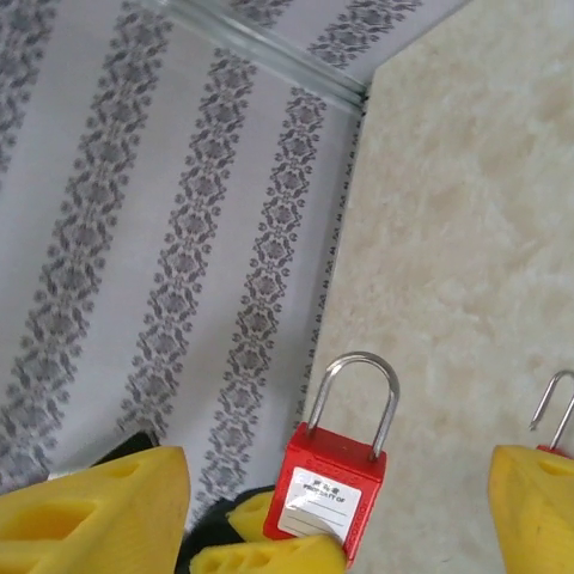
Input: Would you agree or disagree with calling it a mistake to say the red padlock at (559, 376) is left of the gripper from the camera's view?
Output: agree
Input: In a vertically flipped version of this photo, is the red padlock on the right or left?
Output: right
